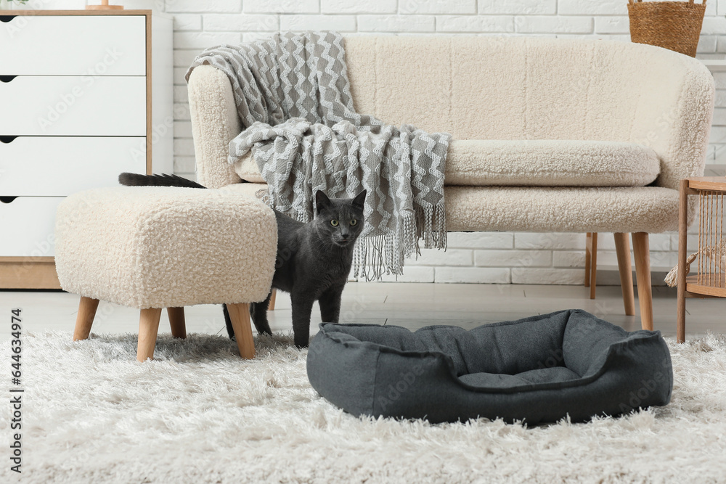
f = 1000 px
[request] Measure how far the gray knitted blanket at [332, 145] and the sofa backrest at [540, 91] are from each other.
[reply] 0.77 m
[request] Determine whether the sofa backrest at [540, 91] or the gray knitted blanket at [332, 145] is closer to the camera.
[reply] the gray knitted blanket
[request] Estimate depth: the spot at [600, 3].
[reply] 3.17 m
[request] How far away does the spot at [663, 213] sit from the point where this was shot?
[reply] 2.36 m
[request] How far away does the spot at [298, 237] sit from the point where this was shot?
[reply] 2.22 m
